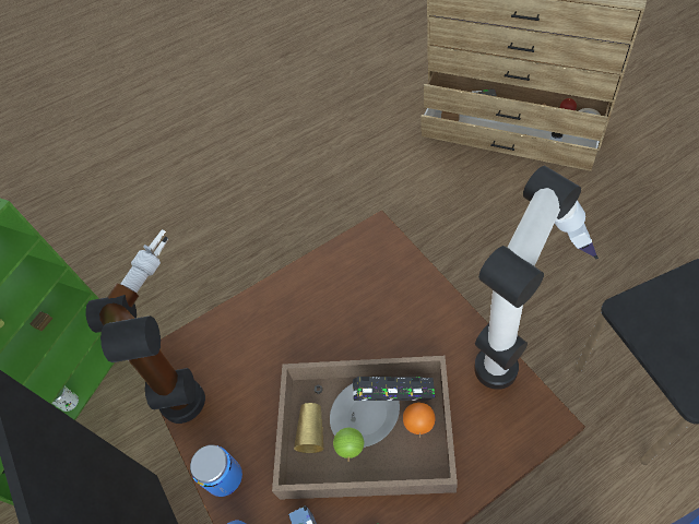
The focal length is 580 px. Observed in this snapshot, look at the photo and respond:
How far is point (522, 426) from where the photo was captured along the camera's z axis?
1.34 meters

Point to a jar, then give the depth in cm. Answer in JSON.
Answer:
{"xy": [215, 471], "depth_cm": 125.4}

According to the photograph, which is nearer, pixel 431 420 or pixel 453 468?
pixel 453 468

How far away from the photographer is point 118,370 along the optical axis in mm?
2402

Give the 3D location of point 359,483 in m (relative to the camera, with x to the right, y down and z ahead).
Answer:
(0.023, 0.478, 1.246)

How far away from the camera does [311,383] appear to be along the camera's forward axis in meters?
1.47

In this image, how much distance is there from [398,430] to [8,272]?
1.32 metres

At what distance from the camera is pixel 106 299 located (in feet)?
4.83

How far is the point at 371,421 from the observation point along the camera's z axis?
137.0cm

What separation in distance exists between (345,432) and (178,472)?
44.02 inches

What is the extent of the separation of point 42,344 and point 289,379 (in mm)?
1141

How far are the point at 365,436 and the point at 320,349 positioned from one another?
27.3 cm

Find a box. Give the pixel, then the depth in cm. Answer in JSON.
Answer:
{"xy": [392, 389], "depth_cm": 132.3}

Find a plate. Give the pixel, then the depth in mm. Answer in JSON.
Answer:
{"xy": [366, 416], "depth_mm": 1384}

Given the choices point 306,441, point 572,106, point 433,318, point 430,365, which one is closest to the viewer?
point 306,441

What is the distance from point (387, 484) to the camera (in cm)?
123.8

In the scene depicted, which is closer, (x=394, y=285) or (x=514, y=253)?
(x=514, y=253)

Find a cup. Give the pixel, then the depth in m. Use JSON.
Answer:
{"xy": [309, 429], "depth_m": 1.335}

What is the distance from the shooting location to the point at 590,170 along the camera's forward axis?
8.813 ft

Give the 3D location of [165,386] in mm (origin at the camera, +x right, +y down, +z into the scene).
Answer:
(-423, 288, 1348)

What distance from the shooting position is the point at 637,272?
7.744 ft
